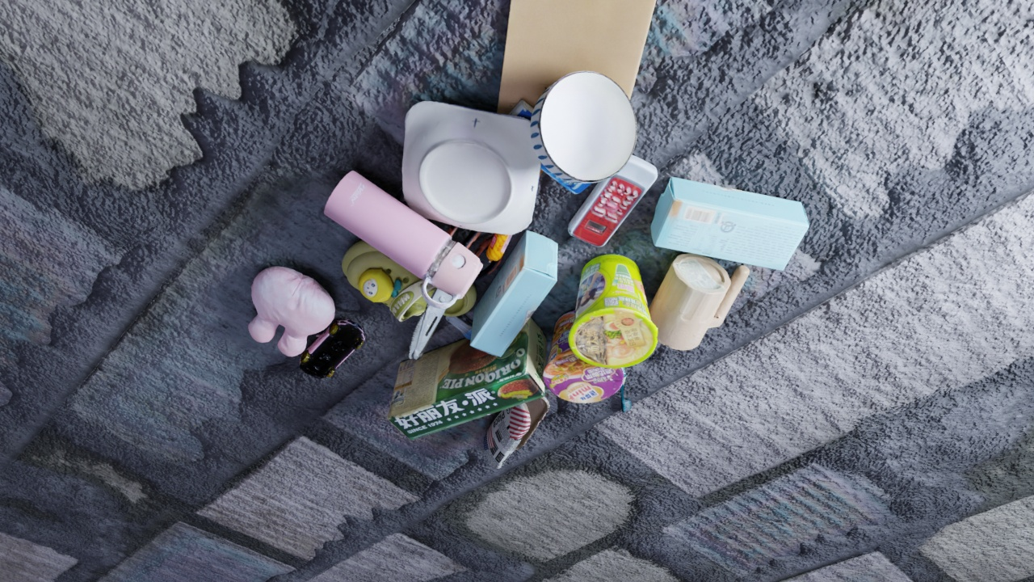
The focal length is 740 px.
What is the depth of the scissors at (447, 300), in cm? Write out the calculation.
Edge pixels: (508, 236), (408, 358)
Actual size across the view ≈ 20.8 cm
Size in the image = √((508 − 408)² + (358 − 236)²) = 158 px
Depth = focal length × actual size ÷ size in the image = 740 × 20.8 ÷ 158 = 97.4 cm
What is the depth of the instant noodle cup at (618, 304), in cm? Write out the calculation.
Edge pixels: (612, 254), (612, 368)
Actual size across the view ≈ 14.9 cm
Size in the image = 368 − 254 = 114 px
Depth = focal length × actual size ÷ size in the image = 740 × 14.9 ÷ 114 = 96.7 cm
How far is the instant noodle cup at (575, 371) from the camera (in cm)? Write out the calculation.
Edge pixels: (557, 319), (619, 391)
Actual size across the view ≈ 13.4 cm
Size in the image = √((619 − 557)² + (391 − 319)²) = 95 px
Depth = focal length × actual size ÷ size in the image = 740 × 13.4 ÷ 95 = 104.4 cm
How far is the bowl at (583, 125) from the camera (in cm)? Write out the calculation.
Edge pixels: (579, 71), (579, 193)
Actual size across the view ≈ 13.2 cm
Size in the image = 193 − 71 = 122 px
Depth = focal length × actual size ÷ size in the image = 740 × 13.2 ÷ 122 = 80.1 cm
